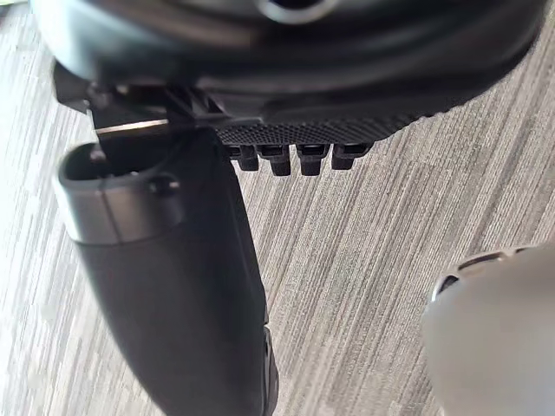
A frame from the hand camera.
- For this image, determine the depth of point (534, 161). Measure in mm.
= 471
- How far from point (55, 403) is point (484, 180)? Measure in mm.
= 1689
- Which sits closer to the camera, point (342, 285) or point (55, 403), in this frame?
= point (342, 285)
